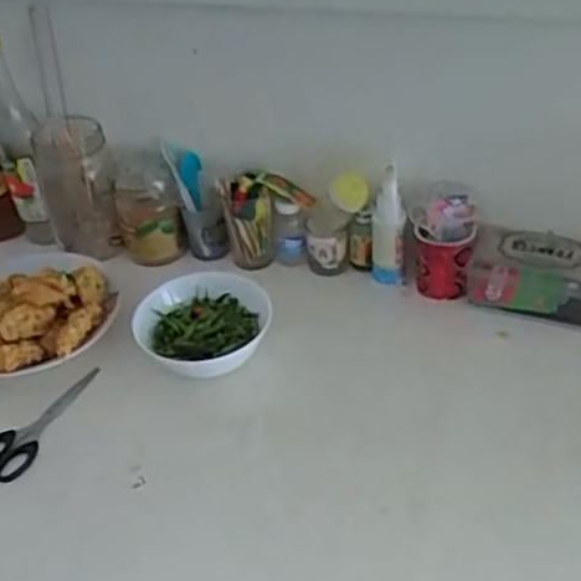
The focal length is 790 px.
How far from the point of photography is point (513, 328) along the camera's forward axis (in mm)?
879

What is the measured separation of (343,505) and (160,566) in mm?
164

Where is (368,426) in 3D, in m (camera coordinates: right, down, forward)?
(0.075, 0.132, 0.764)

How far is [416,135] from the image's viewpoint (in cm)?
114.3

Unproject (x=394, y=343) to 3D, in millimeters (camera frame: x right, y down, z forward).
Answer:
(115, 58, 868)

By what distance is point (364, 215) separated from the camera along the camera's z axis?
0.930 meters

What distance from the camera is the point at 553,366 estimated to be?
82.2cm

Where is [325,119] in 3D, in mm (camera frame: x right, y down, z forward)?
(51, -245, 1124)

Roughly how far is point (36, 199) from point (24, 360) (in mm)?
271

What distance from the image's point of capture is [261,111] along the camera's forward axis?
109.9cm

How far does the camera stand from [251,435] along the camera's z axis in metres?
0.776

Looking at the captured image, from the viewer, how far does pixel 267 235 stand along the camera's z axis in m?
0.989

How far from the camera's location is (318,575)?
657mm

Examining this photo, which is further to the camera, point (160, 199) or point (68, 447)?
point (160, 199)

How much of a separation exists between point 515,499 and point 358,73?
61.3 cm

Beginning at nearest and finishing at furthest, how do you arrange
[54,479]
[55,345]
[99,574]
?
[99,574], [54,479], [55,345]

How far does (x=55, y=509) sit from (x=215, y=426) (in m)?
0.165

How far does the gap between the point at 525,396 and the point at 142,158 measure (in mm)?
535

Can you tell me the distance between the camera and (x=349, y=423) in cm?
77.0

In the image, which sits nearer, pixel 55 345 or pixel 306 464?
pixel 306 464

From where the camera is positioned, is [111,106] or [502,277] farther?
[111,106]

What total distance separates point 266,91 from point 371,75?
0.478 feet

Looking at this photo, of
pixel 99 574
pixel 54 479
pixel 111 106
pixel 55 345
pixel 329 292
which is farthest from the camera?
pixel 111 106
